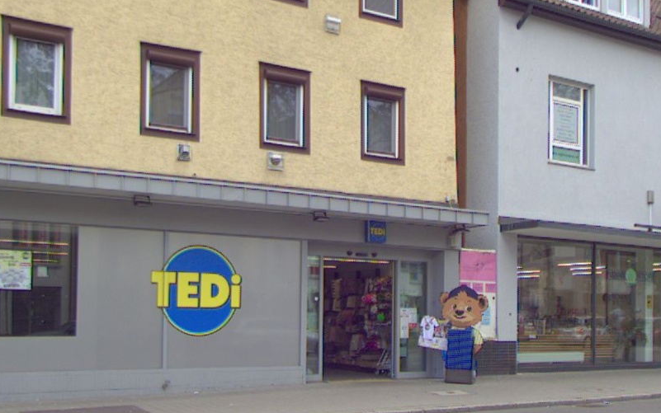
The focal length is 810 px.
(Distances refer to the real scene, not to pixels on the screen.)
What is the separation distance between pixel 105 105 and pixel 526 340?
11.3 metres

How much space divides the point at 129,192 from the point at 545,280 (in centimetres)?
2159

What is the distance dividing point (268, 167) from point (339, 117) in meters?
1.89

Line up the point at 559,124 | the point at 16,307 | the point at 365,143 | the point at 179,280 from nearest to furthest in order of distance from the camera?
1. the point at 16,307
2. the point at 179,280
3. the point at 365,143
4. the point at 559,124

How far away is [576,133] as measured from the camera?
19.8m

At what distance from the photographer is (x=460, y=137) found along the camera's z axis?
62.4ft

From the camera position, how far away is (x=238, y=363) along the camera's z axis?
1426 cm

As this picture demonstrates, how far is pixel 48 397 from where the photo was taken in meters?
12.0

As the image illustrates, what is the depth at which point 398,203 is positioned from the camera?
15419 mm

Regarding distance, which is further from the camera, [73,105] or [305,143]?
[305,143]

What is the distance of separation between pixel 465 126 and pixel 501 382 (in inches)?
243

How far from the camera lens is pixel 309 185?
1548 cm

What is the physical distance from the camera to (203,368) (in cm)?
1393

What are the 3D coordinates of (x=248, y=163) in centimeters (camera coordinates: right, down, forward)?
(-149, -73, 1484)

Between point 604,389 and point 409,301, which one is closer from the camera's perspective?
point 604,389

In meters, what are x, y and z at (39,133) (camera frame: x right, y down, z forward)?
(-4.61, -1.09, 12.92)

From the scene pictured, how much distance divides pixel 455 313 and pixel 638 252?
7471 mm

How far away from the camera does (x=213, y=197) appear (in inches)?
548

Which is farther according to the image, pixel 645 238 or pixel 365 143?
pixel 645 238

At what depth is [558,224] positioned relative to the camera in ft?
58.1

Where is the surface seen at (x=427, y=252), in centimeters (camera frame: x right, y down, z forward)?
(203, 95, 1719)

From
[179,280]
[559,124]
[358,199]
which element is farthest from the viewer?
[559,124]

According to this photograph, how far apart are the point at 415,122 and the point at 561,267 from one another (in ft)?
62.3
